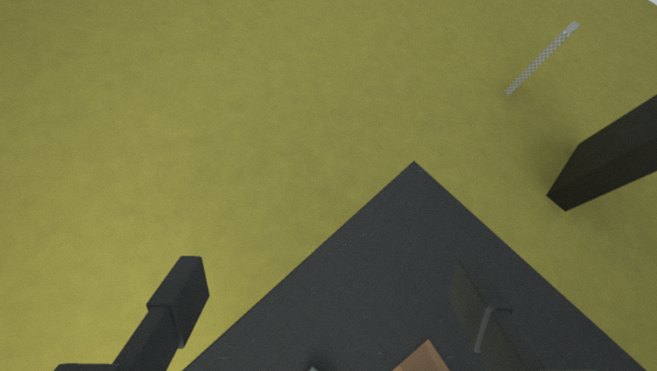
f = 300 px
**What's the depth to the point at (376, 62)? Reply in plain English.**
Estimated at 158.5 centimeters.

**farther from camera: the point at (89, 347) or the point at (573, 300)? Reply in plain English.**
My answer is the point at (573, 300).

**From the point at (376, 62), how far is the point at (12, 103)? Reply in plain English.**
I'd say 149.6 centimeters.

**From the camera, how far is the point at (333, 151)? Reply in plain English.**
I'd say 125.1 centimeters.

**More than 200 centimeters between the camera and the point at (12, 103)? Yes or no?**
No.

